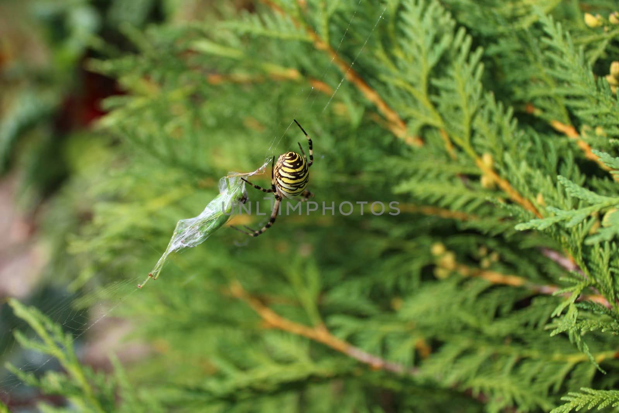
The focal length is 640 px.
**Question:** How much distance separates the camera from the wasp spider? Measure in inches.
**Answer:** 6.5 inches

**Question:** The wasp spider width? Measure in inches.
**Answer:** 0.8 inches

